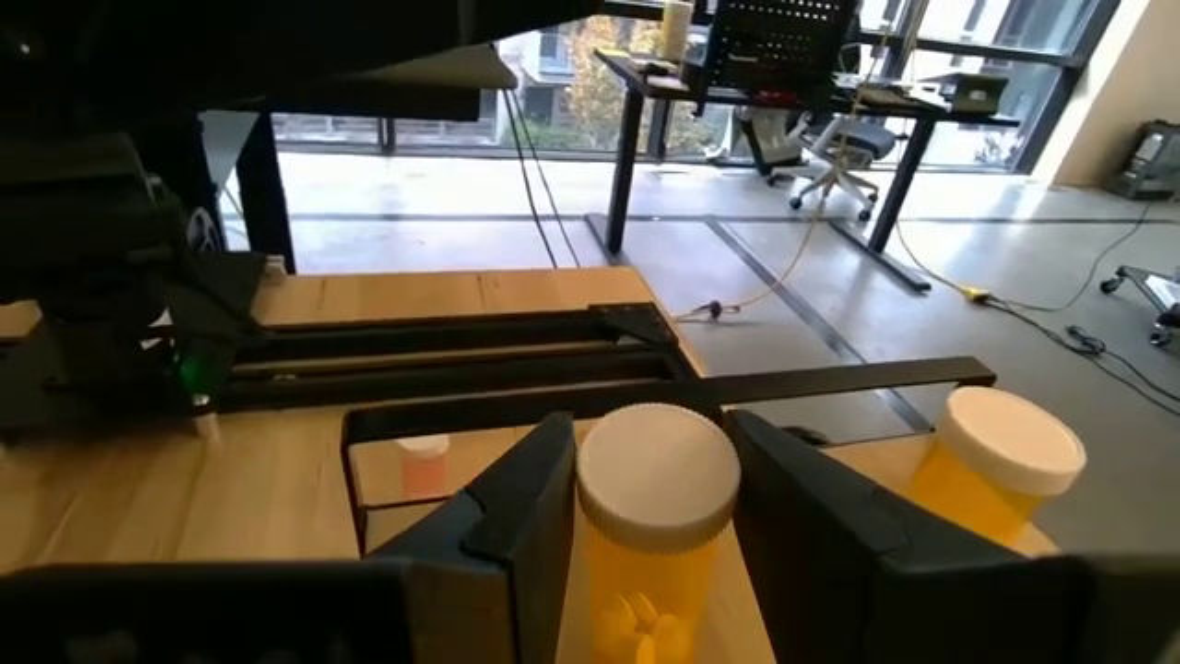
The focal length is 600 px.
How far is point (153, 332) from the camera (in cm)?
35.5
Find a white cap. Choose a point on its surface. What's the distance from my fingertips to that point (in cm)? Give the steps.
Where the fingertips would meet: at (660, 434), depth ≈ 10.9 cm
White cap: at (657, 458), depth ≈ 9.5 cm
Ahead = object depth − fingertip depth = 9.5 − 10.9 = -1.4 cm
Right of the fingertips ≈ -0.2 cm
Down from the fingertips ≈ 0.1 cm
Distance = √(ahead² + right² + down²) = √((-1.4)² + (-0.2)² + 0.1²) = 1.4 cm
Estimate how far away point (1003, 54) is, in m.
4.112
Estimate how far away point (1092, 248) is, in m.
3.461
